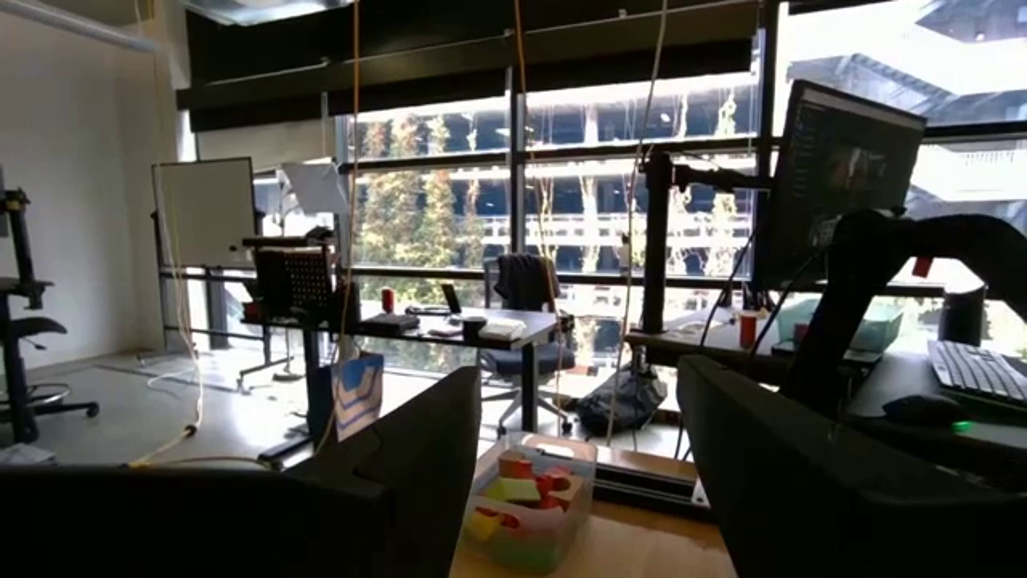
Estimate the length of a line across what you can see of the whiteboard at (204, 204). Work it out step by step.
True span ~ 71.1 cm
Edge pixels: (201, 162), (209, 265)
Span in the image = sqrt((209 - 201)**2 + (265 - 162)**2) = 103 px
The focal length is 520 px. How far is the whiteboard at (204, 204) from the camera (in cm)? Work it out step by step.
Depth = focal length * true span / span in the image = 520 * 71.1 / 103 = 359.0 cm
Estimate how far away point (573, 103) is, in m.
3.359
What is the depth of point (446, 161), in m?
3.709
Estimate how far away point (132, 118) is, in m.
4.489
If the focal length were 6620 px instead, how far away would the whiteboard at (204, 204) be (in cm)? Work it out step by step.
Depth = focal length * true span / span in the image = 6620 * 71.1 / 103 = 4569.7 cm
